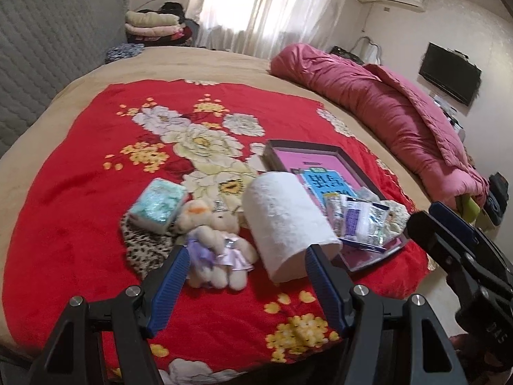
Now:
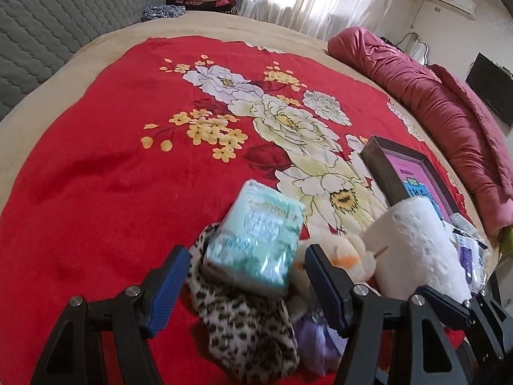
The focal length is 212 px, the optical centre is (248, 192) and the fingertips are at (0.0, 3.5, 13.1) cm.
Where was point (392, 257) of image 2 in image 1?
[250, 213]
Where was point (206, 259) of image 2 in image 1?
[128, 213]
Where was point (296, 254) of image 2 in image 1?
[174, 210]
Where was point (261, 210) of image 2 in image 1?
[157, 190]
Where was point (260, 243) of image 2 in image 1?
[151, 203]
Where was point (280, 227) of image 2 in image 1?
[165, 197]
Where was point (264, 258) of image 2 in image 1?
[152, 209]
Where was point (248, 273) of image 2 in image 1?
[144, 216]
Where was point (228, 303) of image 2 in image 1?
[139, 236]
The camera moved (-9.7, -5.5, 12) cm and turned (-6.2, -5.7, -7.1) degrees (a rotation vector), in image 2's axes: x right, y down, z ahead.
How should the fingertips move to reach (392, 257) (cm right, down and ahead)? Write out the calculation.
Match in image 1: (250, 213)
Lens distortion: too large to triangulate
Depth by eye ≈ 14.8 cm
Right of the camera ≈ 12.6 cm
Down from the camera ≈ 5.7 cm
From the fingertips = (right, down, depth) - fingertips = (12.6, 5.7, 14.8) - (0.0, 3.5, 13.1) = (12.6, 2.2, 1.7) cm
Between the fingers? no
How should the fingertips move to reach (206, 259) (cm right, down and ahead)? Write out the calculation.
Match in image 1: (128, 213)
Lens distortion: noticeable, but triangulation still works here
Corrected for the turn = (128, 213) rotated by (6.2, 5.7, 7.1) degrees = (154, 177)
Disparity in y = 177 - 259 = -82 px
Pixels from centre = 177 - 192 = -15 px
Depth = (focal length × move down - pixels from centre × move ahead) / disparity = (212 × (-5.5) - (-15) × 12) / (-82) = (-1166 - (-180)) / (-82) = -986 / (-82) = 12.0 cm
Right of the camera ≈ -2.5 cm
Down from the camera ≈ 4.0 cm
From the fingertips = (right, down, depth) - fingertips = (-2.5, 4.0, 12.0) - (0.0, 3.5, 13.1) = (-2.5, 0.5, -1.1) cm
Between the fingers? maybe
